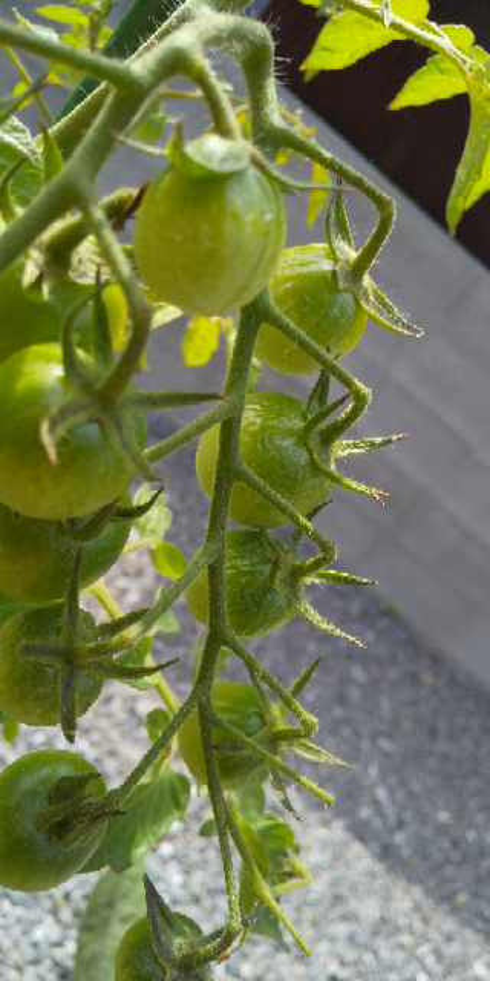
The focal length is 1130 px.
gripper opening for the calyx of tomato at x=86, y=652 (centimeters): 3.4
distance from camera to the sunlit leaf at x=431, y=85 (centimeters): 26.5
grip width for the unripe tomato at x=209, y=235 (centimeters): 2.3
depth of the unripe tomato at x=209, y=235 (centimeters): 16.0
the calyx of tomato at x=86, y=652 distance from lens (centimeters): 20.1
